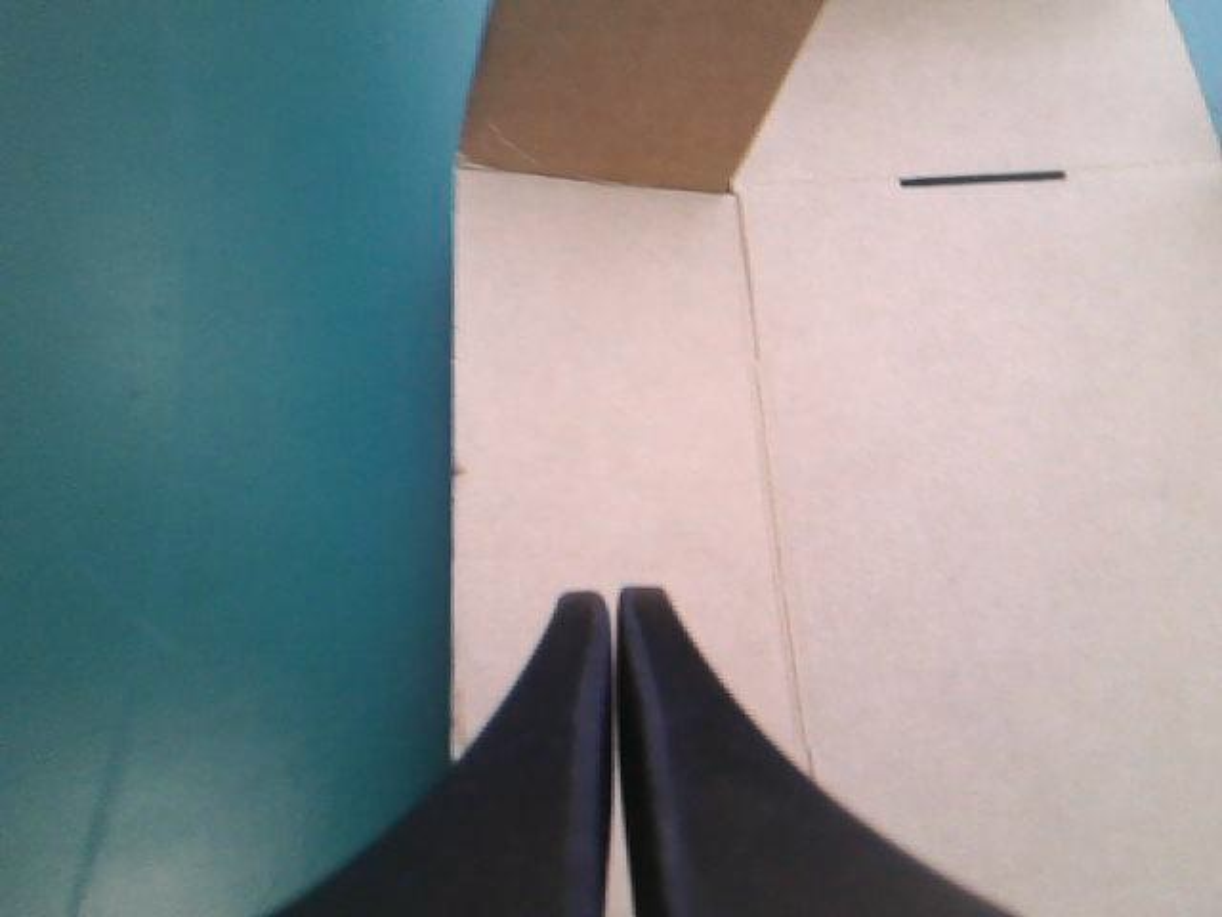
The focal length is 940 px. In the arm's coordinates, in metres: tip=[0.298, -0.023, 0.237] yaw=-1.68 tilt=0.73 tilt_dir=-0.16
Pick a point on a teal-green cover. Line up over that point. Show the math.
Teal-green cover: pixel (226, 167)
Going straight down, the gripper lands at: (589, 722)
Error right in the picture ≈ -0.126 m
Error up in the picture ≈ 0.190 m
Picture right, in the arm's axes = (cos(yaw), sin(yaw)) = (cos(-1.68), sin(-1.68)) = (-0.109, -0.994)
Picture up, in the arm's axes = (-sin(yaw), cos(yaw)) = (0.994, -0.109)
Move = error right · picture right + error up · picture up = -0.126 · (-0.109, -0.994) + 0.190 · (0.994, -0.109) = (0.203, 0.105) m
Target = tip + move = (0.298, -0.023) + (0.203, 0.105) = (0.501, 0.082) m
Distance to move = √(0.203² + 0.105²) = 0.229 m
Lined up before moving (within 0.02 m)? 0.229 ≥ 0.02, so no
